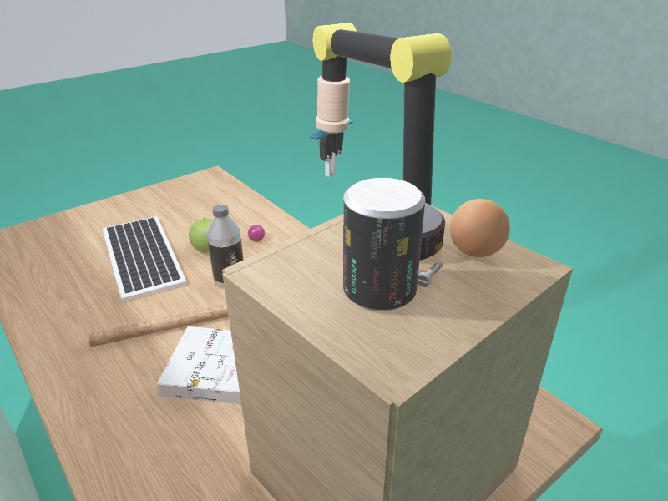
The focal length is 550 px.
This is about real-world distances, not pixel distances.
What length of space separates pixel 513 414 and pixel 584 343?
1.480 metres

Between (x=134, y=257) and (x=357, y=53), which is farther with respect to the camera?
(x=134, y=257)

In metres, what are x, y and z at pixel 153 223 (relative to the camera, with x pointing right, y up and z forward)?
(-0.436, 0.066, 1.320)

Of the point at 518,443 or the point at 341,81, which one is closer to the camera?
the point at 518,443

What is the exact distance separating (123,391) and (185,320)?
171mm

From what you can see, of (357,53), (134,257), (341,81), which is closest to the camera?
(357,53)

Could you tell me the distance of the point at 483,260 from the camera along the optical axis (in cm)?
59.9

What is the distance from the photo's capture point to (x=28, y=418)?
1695 mm

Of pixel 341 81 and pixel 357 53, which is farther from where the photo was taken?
pixel 341 81

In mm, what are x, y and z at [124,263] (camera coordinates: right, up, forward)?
(-450, -28, 1178)

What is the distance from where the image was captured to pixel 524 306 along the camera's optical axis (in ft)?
1.746

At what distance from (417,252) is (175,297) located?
723 mm

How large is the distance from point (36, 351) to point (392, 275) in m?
0.770

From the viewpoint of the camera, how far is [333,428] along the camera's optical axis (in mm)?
522

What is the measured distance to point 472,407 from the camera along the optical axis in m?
0.546

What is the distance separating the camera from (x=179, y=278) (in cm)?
113.3

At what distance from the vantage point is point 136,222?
132.4cm

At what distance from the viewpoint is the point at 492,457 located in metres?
0.670

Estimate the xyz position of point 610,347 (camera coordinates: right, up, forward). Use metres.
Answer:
(0.983, -0.345, 1.942)

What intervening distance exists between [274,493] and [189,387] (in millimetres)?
231

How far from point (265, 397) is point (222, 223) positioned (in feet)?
1.675

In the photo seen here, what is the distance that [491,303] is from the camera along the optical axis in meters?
0.537

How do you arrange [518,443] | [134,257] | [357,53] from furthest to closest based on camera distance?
1. [134,257]
2. [357,53]
3. [518,443]
